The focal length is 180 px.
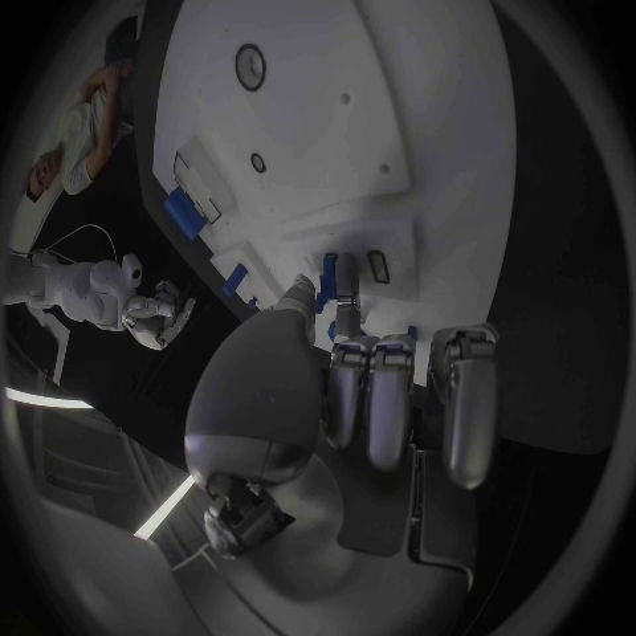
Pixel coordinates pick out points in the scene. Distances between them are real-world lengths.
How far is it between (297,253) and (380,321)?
0.312 feet

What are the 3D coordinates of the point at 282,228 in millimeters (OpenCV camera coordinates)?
(-34, -64, 151)

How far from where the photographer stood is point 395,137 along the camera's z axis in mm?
57

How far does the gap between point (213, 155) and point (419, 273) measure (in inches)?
7.31

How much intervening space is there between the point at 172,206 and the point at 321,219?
0.202m

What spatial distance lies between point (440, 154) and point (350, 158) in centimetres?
4.2

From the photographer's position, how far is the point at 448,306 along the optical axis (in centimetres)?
11.2

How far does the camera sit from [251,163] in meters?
0.103

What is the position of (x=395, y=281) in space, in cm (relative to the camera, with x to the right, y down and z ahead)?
(5.0, -2.0, 11.5)

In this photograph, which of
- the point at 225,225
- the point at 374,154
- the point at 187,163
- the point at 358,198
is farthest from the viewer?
the point at 225,225

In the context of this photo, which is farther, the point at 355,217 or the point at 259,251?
the point at 259,251

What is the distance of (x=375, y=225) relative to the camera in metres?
0.097

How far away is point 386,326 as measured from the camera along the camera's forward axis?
17.5 centimetres

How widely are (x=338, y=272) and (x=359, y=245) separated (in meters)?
0.021

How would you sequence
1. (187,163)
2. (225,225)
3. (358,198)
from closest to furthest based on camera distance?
1. (358,198)
2. (187,163)
3. (225,225)

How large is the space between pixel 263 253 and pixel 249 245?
0.062 feet

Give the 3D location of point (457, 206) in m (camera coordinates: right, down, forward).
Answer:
(0.067, -0.044, 0.067)

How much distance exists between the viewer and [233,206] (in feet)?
0.527

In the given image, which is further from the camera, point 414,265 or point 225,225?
point 225,225

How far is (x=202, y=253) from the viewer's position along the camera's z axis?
34.5cm

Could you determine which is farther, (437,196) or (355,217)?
(355,217)

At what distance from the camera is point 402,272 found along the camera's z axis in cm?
10.7

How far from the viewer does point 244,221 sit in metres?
0.173
